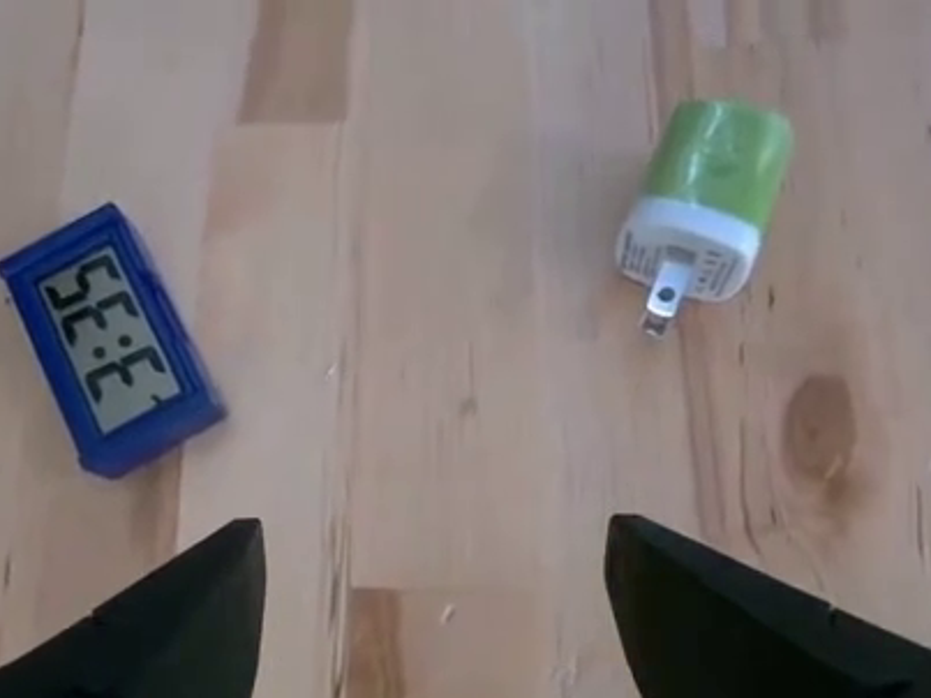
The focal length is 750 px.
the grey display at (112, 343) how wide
0.9 in
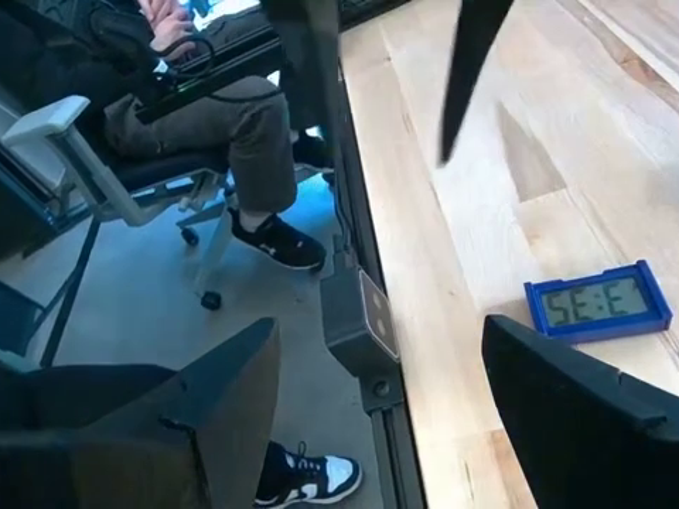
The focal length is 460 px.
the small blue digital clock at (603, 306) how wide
1.3 in
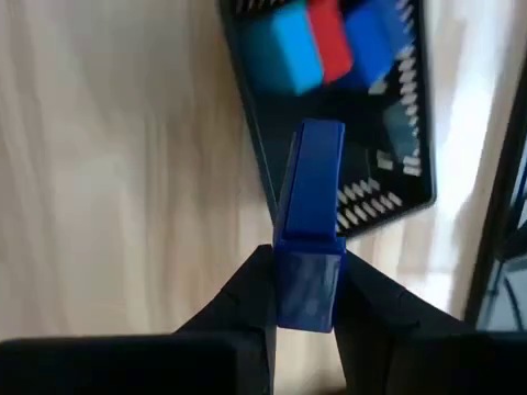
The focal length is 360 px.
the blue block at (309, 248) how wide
0.6 in
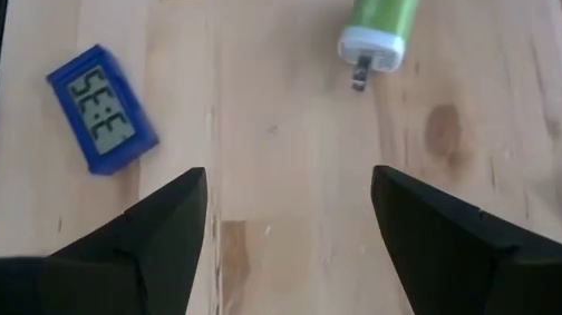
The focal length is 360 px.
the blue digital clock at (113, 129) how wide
1.4 in
